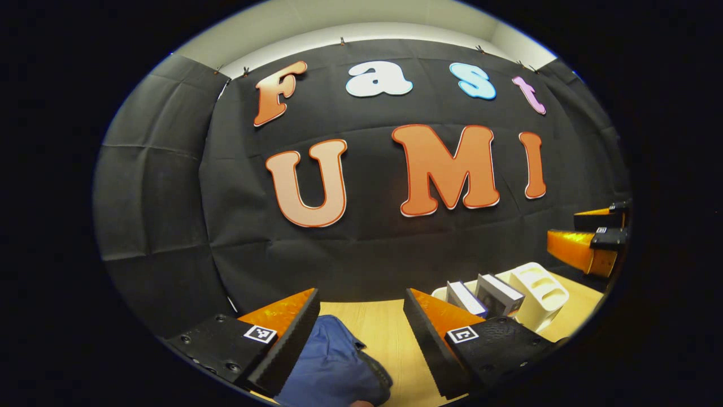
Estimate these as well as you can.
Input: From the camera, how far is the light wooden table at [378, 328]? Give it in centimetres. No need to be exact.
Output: About 48 cm.
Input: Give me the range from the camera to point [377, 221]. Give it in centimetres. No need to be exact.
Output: Around 58 cm.
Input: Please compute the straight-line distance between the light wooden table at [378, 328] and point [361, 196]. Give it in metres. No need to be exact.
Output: About 0.51 m apart.
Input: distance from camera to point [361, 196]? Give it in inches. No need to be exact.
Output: It's 22 in away.
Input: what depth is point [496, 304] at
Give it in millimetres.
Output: Its depth is about 236 mm.
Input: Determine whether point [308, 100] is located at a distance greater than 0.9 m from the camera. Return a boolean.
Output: False
